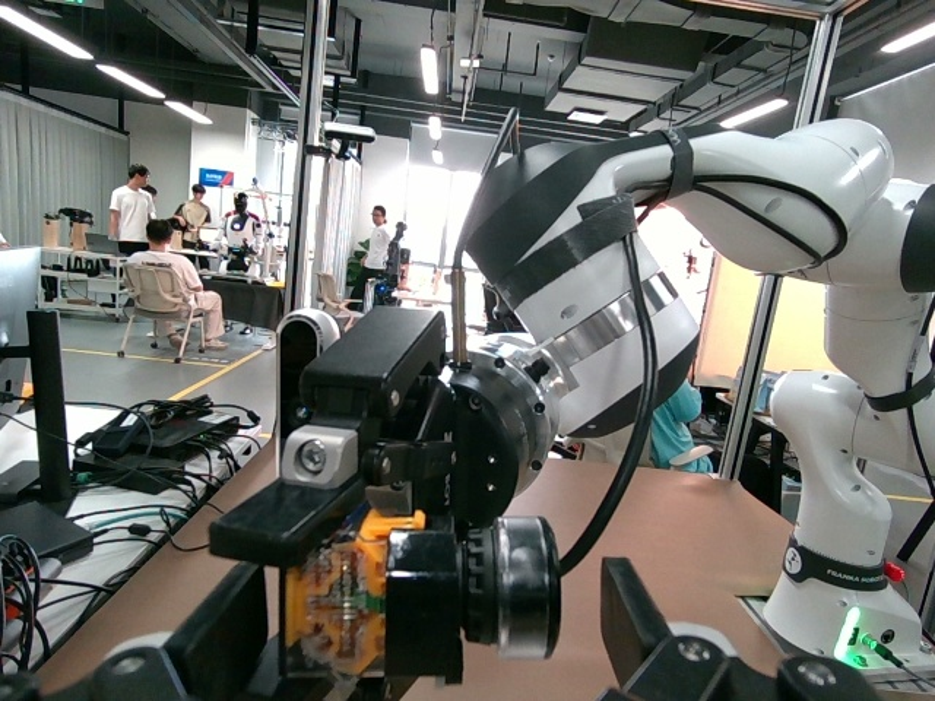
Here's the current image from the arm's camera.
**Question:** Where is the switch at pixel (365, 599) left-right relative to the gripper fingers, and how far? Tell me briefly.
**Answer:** 16 millimetres to the left to line up with the switch at pixel (365, 599).

